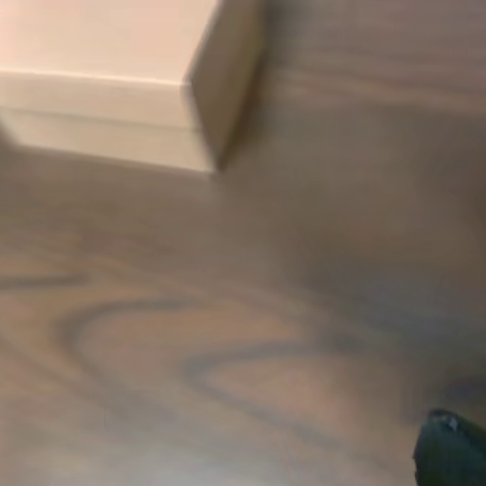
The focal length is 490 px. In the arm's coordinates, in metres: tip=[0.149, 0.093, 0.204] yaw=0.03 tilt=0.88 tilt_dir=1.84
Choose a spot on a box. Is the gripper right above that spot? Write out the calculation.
Box: pixel (104, 77)
Going straight down, the gripper lands at: (279, 474)
Error right in the picture: about -0.078 m
Error up in the picture: about 0.224 m
Picture right, in the arm's axes = (cos(yaw), sin(yaw)) = (cos(0.03), sin(0.03)) = (1.000, 0.030)
Picture up, in the arm's axes = (-sin(yaw), cos(yaw)) = (-0.030, 1.000)
Move = error right * picture right + error up * picture up = -0.078 * (1.000, 0.030) + 0.224 * (-0.030, 1.000) = (-0.085, 0.222) m
Goal = tip + move = (0.149, 0.093) + (-0.085, 0.222) = (0.064, 0.315) m
Length of the move = sqrt((-0.085)^2 + 0.222^2) = 0.238 m
Lined up (within 0.02 m)? 0.238 >= 0.02, so no
